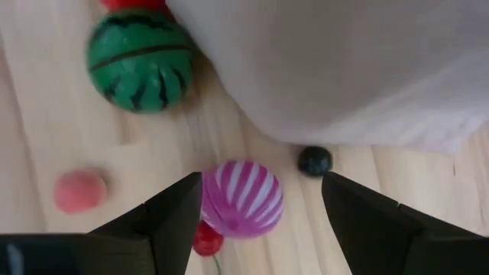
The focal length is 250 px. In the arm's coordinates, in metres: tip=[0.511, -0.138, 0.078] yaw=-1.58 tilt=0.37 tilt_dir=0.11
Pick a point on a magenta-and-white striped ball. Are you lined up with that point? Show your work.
Magenta-and-white striped ball: pixel (242, 199)
Going straight down, the gripper lands at: (264, 170)
Gap right in the picture ≈ -0.013 m
Gap up in the picture ≈ -0.016 m
Picture right, in the arm's axes = (cos(yaw), sin(yaw)) = (cos(-1.58), sin(-1.58)) = (-0.009, -1.000)
Picture up, in the arm's axes = (-sin(yaw), cos(yaw)) = (1.000, -0.009)
Move = gap right · picture right + gap up · picture up = -0.013 · (-0.009, -1.000) + (-0.016) · (1.000, -0.009) = (-0.016, 0.013) m
Target = tip + move = (0.511, -0.138) + (-0.016, 0.013) = (0.495, -0.125) m
Length of the move = √((-0.016)² + 0.013²) = 0.021 m
Lined up (within 0.02 m)? 0.021 ≥ 0.02, so no
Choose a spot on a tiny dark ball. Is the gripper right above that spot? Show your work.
Tiny dark ball: pixel (315, 161)
Going straight down, the gripper lands at: (264, 170)
Gap right in the picture ≈ 0.035 m
Gap up in the picture ≈ 0.003 m
Picture right, in the arm's axes = (cos(yaw), sin(yaw)) = (cos(-1.58), sin(-1.58)) = (-0.009, -1.000)
Picture up, in the arm's axes = (-sin(yaw), cos(yaw)) = (1.000, -0.009)
Move = gap right · picture right + gap up · picture up = 0.035 · (-0.009, -1.000) + 0.003 · (1.000, -0.009) = (0.003, -0.035) m
Target = tip + move = (0.511, -0.138) + (0.003, -0.035) = (0.514, -0.173) m
Length of the move = √(0.003² + (-0.035)²) = 0.035 m
Lined up (within 0.02 m)? 0.035 ≥ 0.02, so no
